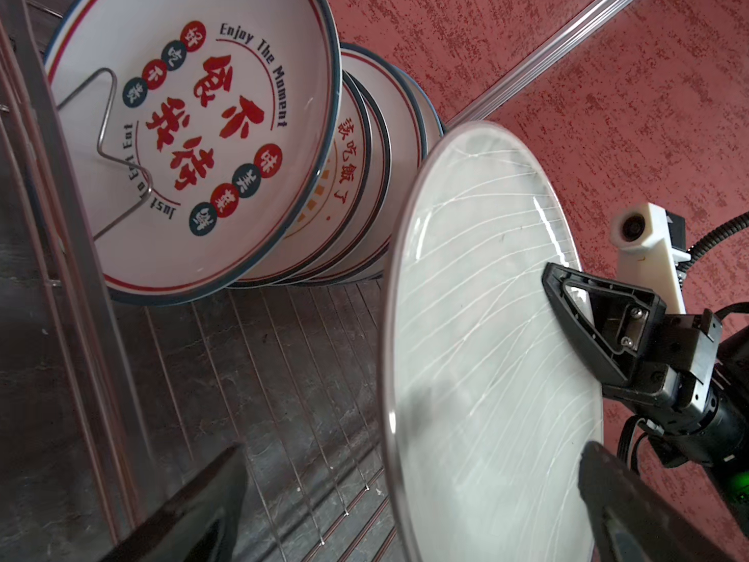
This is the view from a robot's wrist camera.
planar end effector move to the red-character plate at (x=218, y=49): left: 4 in; up: 4 in
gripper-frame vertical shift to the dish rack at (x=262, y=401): down: 5 in
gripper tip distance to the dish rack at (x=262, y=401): 9 in
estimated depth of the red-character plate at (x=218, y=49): 8 in
